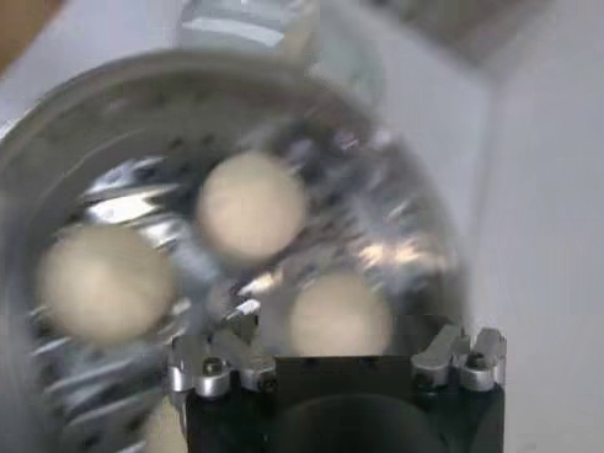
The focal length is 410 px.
Depth comparison of the surface at (176, 283) and the surface at (281, 417): the farther is the surface at (176, 283).
The estimated depth of the surface at (481, 27) from the camera is 0.685 m.
Along the optical axis, the surface at (469, 27) is offset behind the surface at (158, 104) by 0.403 m.
